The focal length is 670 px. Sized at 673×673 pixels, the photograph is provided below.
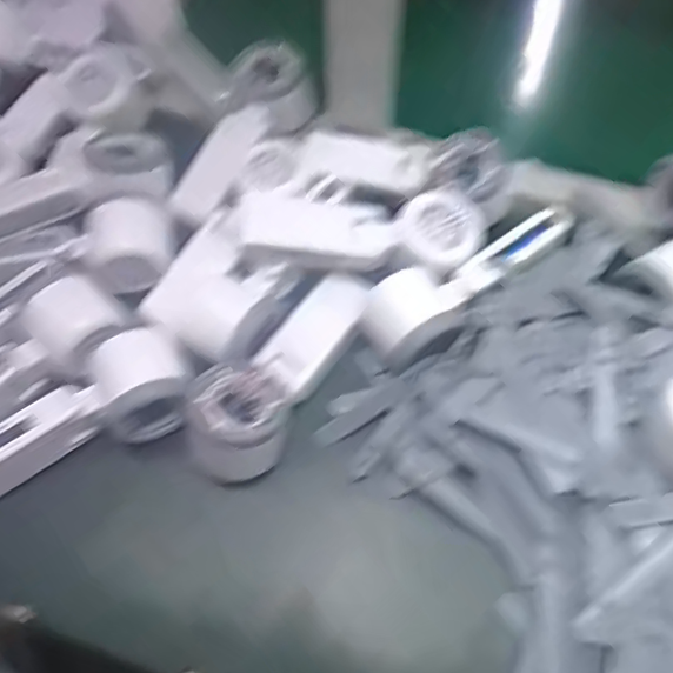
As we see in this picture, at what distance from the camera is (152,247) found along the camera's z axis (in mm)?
482

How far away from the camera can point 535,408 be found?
41.2cm

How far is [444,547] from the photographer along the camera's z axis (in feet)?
1.36

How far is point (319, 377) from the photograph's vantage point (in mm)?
456

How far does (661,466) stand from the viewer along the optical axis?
40.1cm

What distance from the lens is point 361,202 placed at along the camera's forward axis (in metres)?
0.49

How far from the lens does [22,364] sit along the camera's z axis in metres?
0.44

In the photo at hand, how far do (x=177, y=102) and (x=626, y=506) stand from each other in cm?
47.8

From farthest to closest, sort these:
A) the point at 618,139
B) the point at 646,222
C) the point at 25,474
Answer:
the point at 618,139 > the point at 646,222 > the point at 25,474

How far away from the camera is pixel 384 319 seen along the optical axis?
1.509 ft

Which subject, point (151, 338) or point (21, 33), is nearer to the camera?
point (151, 338)

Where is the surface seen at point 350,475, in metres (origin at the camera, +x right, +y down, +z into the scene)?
(0.009, 0.090, 0.438)

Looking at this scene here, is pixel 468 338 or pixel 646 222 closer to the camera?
pixel 468 338

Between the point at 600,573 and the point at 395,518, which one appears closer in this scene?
the point at 600,573

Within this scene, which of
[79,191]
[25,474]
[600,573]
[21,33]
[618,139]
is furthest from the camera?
[618,139]

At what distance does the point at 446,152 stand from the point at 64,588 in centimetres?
40.3

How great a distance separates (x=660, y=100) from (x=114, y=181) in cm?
116.6

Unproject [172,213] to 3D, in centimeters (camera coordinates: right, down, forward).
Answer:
(-12.0, -9.0, 49.5)

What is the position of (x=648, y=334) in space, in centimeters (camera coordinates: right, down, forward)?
(20.2, -0.1, 43.7)

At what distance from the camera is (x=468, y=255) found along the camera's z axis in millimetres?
469

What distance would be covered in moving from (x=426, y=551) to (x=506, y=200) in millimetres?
256

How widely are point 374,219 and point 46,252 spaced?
23.0 centimetres

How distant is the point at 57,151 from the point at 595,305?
0.41m
